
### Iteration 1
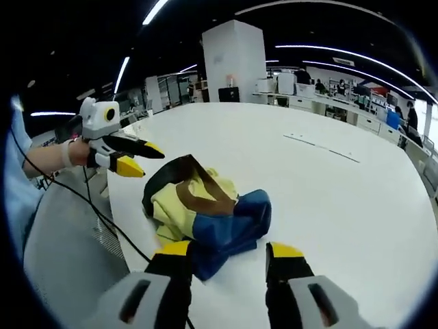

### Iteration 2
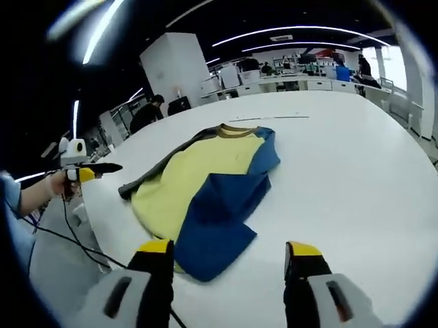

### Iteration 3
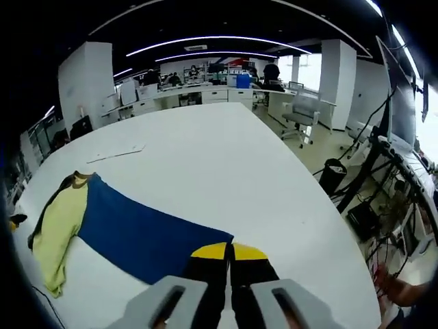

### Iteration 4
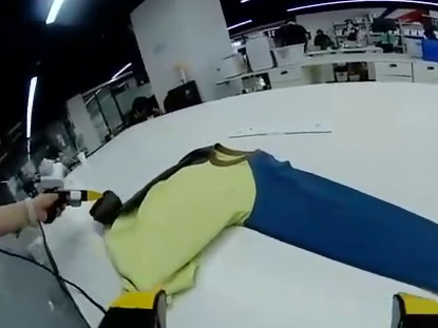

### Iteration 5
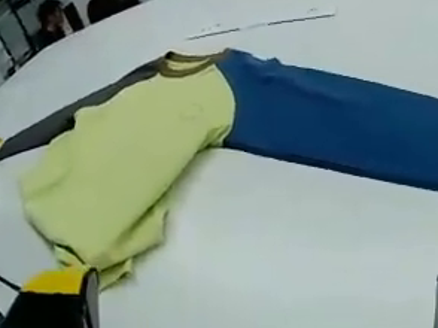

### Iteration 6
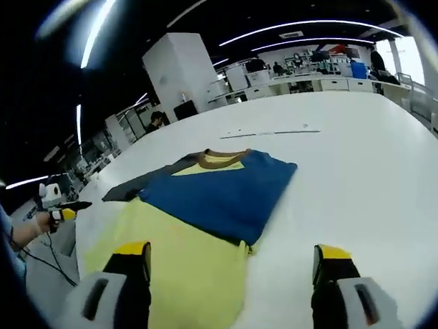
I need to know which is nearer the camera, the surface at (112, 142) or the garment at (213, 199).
The garment at (213, 199).
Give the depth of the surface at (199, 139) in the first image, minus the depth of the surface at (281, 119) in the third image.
-2.10 m.
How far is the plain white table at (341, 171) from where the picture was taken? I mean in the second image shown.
0.18 m.
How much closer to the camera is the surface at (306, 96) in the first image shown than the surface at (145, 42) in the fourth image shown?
1.16 m.
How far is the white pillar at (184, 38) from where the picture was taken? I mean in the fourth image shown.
2.58 m.
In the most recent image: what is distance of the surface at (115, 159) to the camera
1.21 m.
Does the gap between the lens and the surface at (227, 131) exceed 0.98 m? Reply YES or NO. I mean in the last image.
NO.
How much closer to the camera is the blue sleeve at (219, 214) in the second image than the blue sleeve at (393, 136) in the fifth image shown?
0.06 m.
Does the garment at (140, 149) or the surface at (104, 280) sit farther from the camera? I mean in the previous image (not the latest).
The garment at (140, 149).
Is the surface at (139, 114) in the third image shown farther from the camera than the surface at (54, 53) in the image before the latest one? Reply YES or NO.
YES.
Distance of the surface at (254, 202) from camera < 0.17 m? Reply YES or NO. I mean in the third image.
NO.
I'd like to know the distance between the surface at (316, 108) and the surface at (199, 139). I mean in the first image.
2.47 m.
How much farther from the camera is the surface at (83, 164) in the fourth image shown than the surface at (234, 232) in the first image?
1.25 m.
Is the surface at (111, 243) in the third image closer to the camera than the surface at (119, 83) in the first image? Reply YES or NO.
YES.
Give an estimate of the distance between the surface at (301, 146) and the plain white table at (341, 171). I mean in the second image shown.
0.10 m.
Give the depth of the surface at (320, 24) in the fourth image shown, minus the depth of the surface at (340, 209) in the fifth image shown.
4.41 m.
